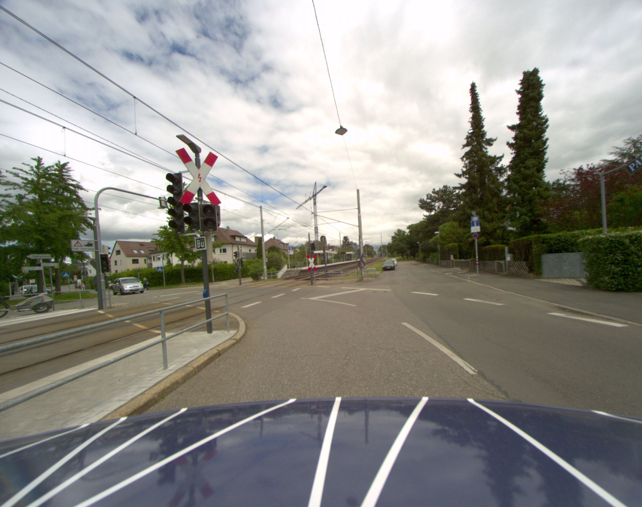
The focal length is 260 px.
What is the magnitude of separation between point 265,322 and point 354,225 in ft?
69.6

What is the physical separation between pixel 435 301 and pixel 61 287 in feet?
109

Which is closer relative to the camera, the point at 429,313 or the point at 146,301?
the point at 429,313

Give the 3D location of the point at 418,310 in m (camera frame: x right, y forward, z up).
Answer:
(3.21, 8.05, -1.87)

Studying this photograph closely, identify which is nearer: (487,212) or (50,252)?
(487,212)

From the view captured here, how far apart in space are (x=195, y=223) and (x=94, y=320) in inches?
1139

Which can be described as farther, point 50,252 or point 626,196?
point 50,252

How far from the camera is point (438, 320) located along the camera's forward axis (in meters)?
6.80

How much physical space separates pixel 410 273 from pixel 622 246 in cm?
1973

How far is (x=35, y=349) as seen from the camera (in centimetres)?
656

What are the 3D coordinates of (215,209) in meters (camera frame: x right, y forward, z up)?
(-2.34, 6.07, 0.97)

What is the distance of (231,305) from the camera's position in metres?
12.0

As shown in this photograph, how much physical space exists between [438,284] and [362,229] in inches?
523

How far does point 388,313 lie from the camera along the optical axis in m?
7.93

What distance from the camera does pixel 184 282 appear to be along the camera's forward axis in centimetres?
3451

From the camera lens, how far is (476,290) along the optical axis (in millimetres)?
11788

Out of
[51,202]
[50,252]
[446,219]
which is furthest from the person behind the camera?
[446,219]

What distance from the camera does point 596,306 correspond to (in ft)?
22.4

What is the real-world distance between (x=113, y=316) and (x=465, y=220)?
77.3 feet

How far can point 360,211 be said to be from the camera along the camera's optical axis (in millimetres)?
27720

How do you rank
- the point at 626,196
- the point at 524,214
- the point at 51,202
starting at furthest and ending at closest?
the point at 51,202 → the point at 524,214 → the point at 626,196

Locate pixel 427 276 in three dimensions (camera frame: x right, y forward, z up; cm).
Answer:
(960, 2231, -205)

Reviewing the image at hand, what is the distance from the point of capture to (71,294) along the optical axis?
24.2 metres
